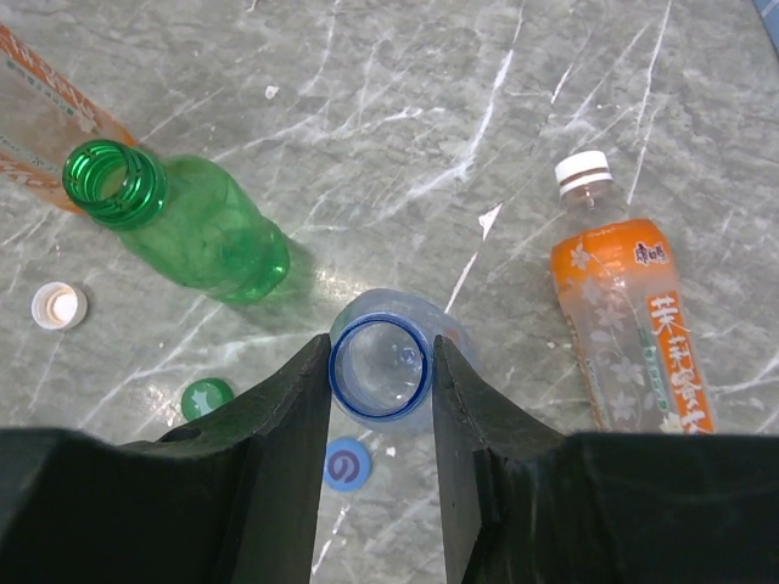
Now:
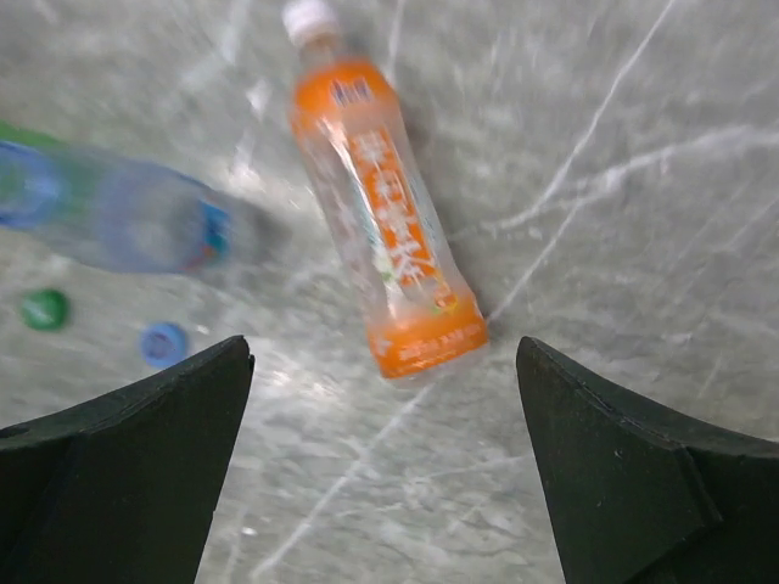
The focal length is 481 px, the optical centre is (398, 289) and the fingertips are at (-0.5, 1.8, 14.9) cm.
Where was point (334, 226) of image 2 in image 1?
[605, 380]
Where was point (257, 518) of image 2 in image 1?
out of view
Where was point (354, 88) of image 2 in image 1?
[656, 251]
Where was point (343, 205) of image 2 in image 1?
[628, 361]
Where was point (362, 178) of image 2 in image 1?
[660, 341]
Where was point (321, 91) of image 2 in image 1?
[622, 247]
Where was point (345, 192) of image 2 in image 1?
[634, 351]
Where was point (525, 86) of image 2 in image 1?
[753, 257]
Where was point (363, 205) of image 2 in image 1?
[659, 368]
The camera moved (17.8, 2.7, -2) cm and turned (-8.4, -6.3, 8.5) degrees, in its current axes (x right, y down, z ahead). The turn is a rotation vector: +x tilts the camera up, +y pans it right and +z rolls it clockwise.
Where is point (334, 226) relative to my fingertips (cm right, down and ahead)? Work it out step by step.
In image 1: (605, 380)
Lens distortion: small
Without the rotation = (605, 380) rotated by (8.4, 6.3, -8.5) degrees = (674, 275)
Shift in x = 674 - 334 = 340 px
Pixels from centre = 674 - 398 = 276 px
Depth = (focal length * move right - pixels from centre * move ahead) / shift = (481 * 17.8 - 276 * (-2)) / 340 = (8561.8 - (-552)) / 340 = 9113.8 / 340 = 26.8 cm
Right of the camera = (x - centre x) * depth / focal length = (334 - 398) * 26.8 / 481 = -3.6 cm
Down from the camera = (y - centre y) * depth / focal length = (226 - 289) * 26.8 / 481 = -3.5 cm
Offset = (right, down, depth) - fingertips = (-3.6, -3.5, 26.8) - (-0.5, 1.8, 14.9) = (-3.1, -5.3, 11.9) cm
Between the fingers? no
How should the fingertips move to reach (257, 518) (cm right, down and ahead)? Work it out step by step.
In image 1: out of view, so can't triangulate
Estimated depth ~ 32.7 cm
Right of the camera ~ -9.7 cm
Down from the camera ~ 15.8 cm
Offset = (right, down, depth) - fingertips = (-9.7, 15.8, 32.7) - (-0.5, 1.8, 14.9) = (-9.2, 14.0, 17.8) cm
Between the fingers? no
